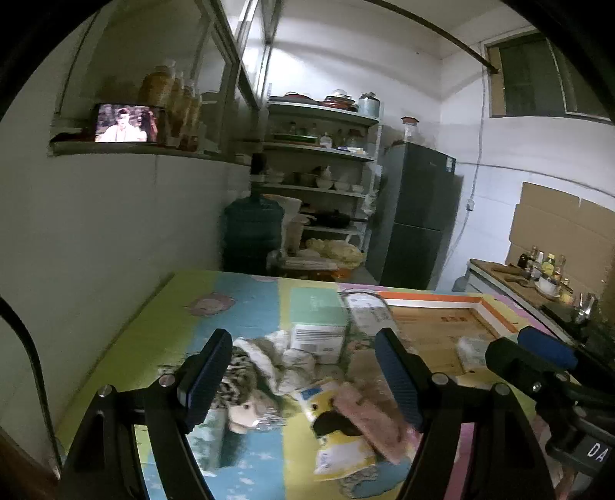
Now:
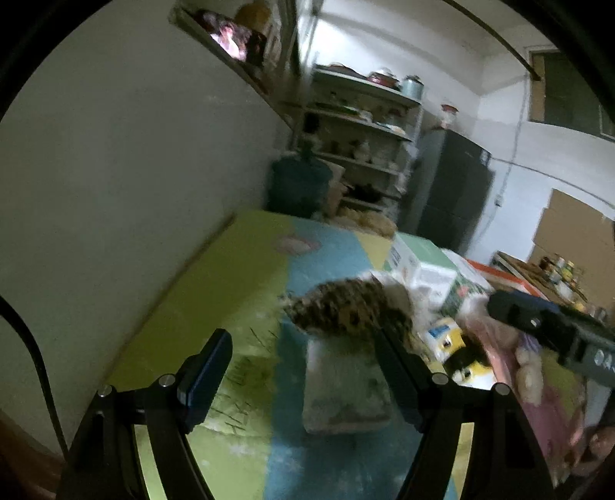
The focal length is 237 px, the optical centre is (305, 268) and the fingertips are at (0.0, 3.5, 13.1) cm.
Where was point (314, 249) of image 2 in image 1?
[226, 308]
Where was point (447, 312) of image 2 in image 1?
[341, 365]
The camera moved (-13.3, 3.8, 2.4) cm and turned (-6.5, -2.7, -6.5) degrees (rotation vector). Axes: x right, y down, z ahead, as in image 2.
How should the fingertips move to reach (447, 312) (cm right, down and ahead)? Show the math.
Same point in image 1: (341, 365)
Lens distortion: too large to triangulate
Depth ≈ 25.7 cm
Right of the camera ≈ 18.0 cm
Down from the camera ≈ 5.6 cm
From the fingertips = (right, down, depth) - fingertips = (18.0, 5.6, 25.7) - (0.0, 3.5, 13.1) = (18.0, 2.1, 12.6) cm
Between the fingers? no
